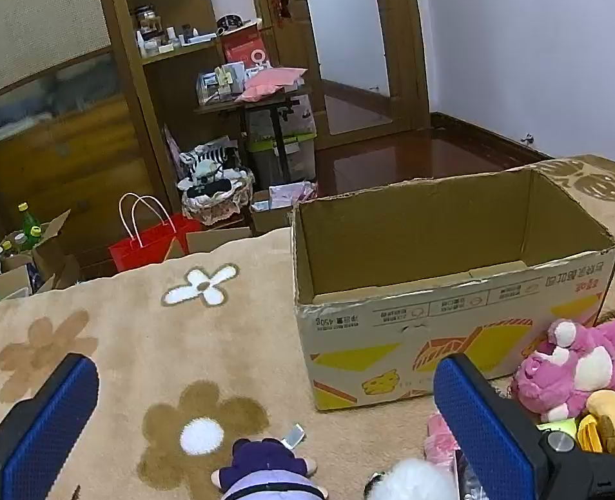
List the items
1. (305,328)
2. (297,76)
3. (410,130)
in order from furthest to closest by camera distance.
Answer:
(410,130)
(297,76)
(305,328)

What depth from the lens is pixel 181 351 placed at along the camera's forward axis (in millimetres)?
371

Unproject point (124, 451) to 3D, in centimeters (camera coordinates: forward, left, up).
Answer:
(27.5, 14.7, -17.0)

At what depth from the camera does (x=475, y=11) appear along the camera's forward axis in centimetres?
155.8

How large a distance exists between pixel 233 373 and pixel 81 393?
10.34 inches

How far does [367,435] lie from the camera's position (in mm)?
271

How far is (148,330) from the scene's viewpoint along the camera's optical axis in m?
0.404

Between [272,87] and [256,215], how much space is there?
0.430 metres

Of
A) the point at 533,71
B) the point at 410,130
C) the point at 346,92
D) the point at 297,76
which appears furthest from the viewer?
the point at 410,130

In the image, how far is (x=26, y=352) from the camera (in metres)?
0.383

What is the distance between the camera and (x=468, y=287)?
229mm

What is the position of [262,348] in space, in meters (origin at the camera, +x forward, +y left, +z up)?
(0.363, 0.041, -0.092)

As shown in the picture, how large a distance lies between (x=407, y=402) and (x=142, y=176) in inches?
52.46

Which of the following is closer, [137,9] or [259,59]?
[137,9]

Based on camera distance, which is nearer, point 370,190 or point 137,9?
point 370,190

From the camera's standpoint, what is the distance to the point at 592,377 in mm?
229

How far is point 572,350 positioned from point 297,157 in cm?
154.6

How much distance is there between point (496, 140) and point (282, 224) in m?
1.224

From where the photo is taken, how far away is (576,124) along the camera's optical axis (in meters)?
1.283

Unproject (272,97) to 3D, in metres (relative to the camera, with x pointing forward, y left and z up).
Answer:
(1.197, 0.105, 0.482)

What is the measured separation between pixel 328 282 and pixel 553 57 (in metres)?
1.543

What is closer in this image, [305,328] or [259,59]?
[305,328]

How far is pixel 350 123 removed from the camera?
2.172 m
